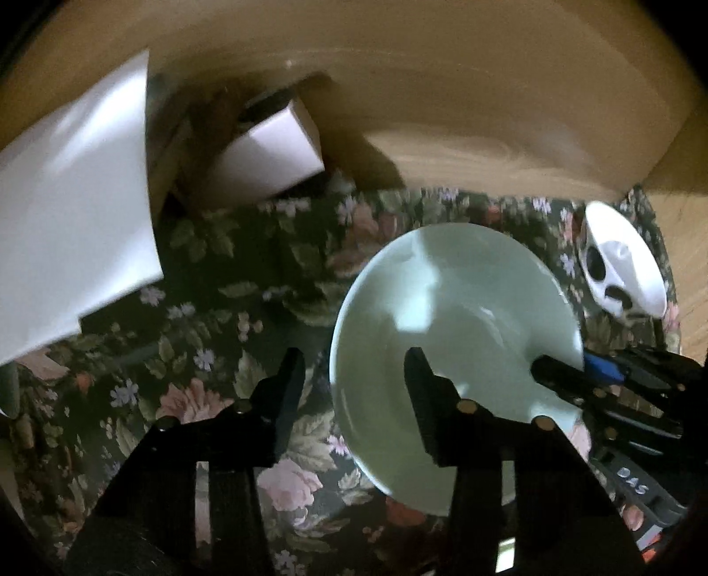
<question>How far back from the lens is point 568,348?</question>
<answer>0.121 m</answer>
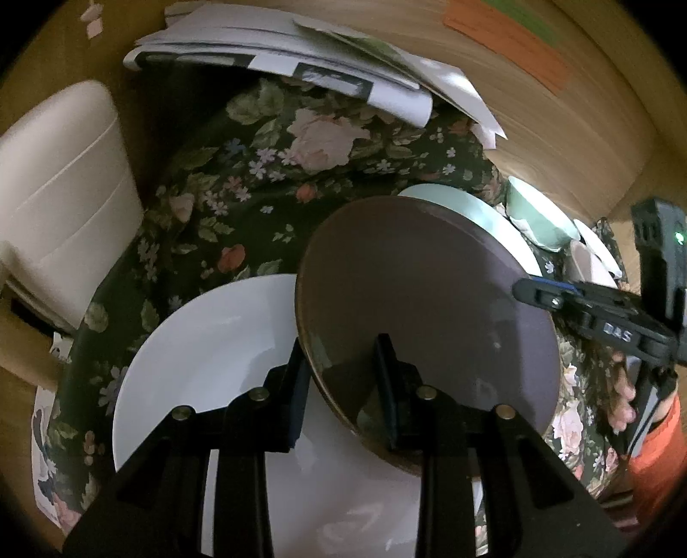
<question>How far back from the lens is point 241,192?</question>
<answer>0.200 m</answer>
